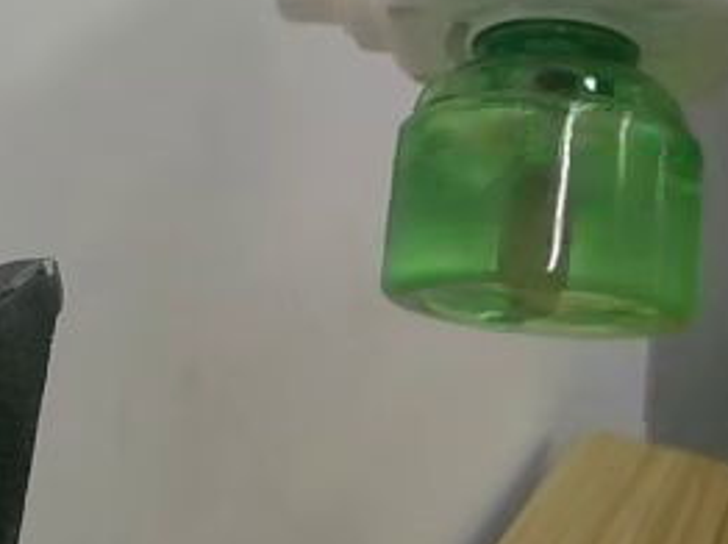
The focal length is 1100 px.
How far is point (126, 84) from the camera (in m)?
0.281
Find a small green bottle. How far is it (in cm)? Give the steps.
Pixel: (548, 159)
Edges: (537, 330), (555, 20)
Apparent size = √((555 - 537)² + (330 - 20)²) = 311 px
Physical size ≈ 3.7 cm
Distance = focal length · physical size / apparent size = 1100 · 3.7 / 311 = 13.1 cm
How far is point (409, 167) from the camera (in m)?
0.132
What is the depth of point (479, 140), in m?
0.127
